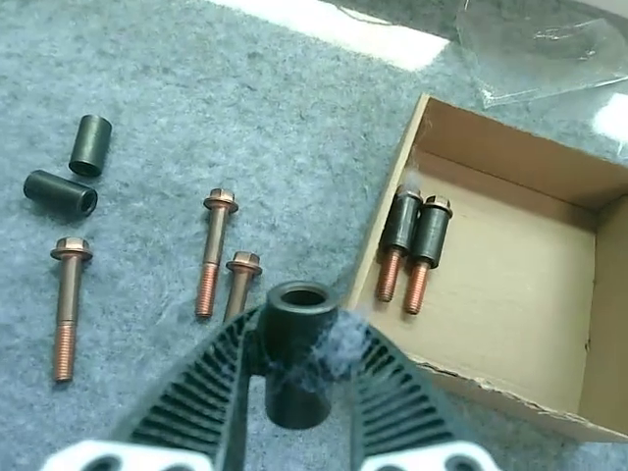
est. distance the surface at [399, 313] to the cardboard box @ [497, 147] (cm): 12.3
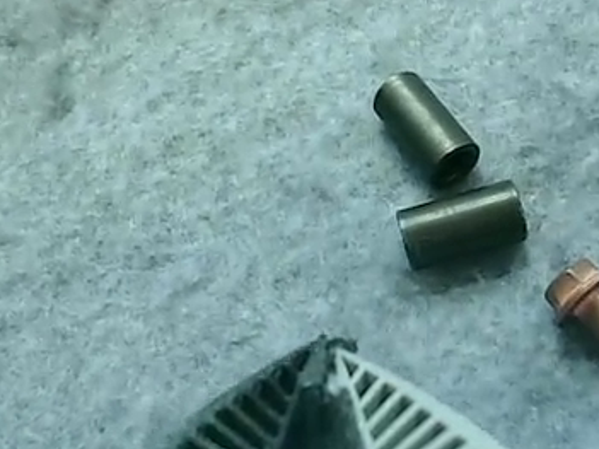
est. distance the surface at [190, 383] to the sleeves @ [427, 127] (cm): 10.2
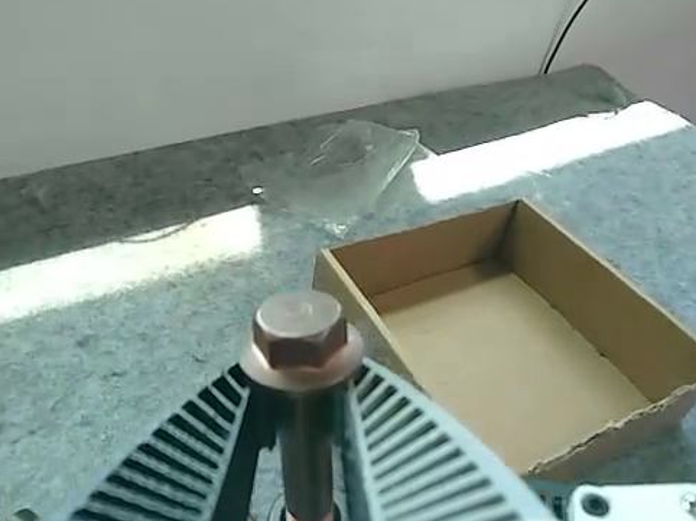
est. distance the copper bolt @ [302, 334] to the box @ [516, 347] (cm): 29.7
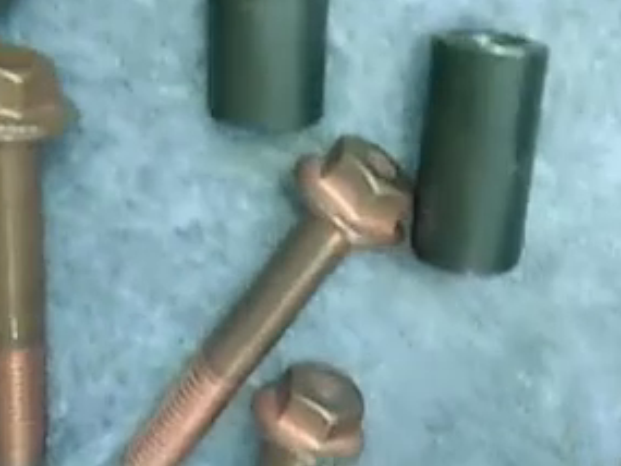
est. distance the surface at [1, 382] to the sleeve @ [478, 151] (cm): 9.2
